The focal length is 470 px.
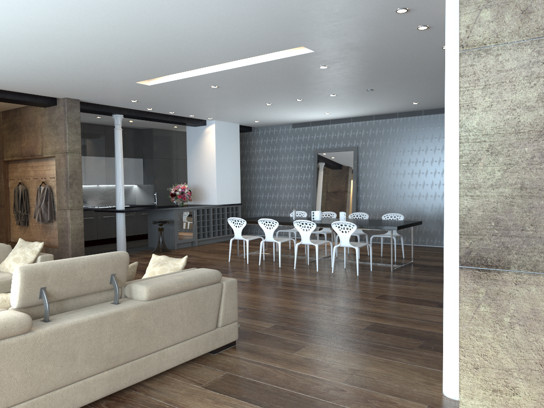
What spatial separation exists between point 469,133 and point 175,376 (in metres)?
2.63

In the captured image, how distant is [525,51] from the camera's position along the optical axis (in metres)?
2.03

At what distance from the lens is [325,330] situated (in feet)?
14.8

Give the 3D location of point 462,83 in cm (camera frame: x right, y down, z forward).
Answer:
(88, -56, 218)

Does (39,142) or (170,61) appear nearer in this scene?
(170,61)

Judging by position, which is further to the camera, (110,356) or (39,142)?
(39,142)

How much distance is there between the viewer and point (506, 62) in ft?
6.80

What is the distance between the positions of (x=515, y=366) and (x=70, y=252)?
7.86 meters

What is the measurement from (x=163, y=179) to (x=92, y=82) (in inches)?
240

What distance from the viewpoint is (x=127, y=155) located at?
1259cm

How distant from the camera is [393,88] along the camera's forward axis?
799 centimetres

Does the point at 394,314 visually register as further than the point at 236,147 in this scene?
No

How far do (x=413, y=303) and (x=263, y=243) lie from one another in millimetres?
3762

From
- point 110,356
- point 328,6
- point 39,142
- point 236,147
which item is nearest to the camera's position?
point 110,356

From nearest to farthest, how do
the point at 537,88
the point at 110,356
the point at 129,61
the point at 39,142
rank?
the point at 537,88, the point at 110,356, the point at 129,61, the point at 39,142

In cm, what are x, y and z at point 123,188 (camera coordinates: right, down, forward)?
(-309, -31, 980)

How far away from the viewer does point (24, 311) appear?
2.88 m

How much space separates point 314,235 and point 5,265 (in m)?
7.47

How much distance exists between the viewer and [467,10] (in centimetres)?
216

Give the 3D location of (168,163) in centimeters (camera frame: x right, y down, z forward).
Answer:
(-291, -114, 1321)

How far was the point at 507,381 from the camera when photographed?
2125mm

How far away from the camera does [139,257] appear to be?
934cm

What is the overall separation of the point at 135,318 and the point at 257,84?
5072 mm
